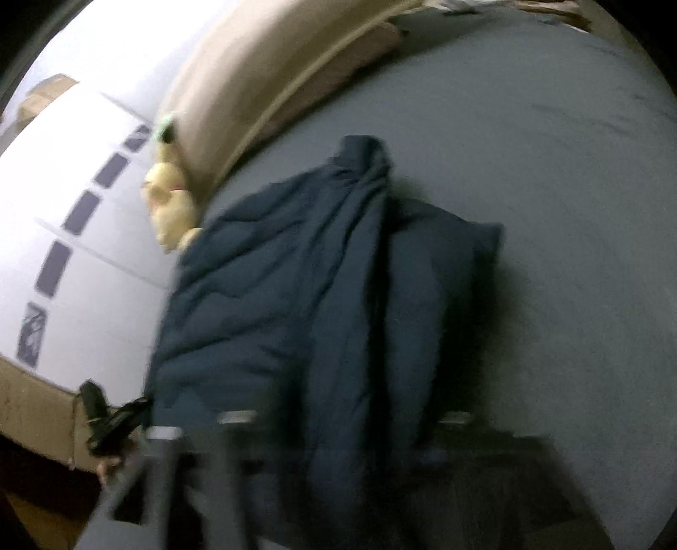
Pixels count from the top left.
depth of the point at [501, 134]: 6.3 inches
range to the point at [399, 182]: 8.4 inches
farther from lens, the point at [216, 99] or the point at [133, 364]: the point at [133, 364]
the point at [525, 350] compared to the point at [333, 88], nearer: the point at [525, 350]
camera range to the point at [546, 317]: 4.2 inches
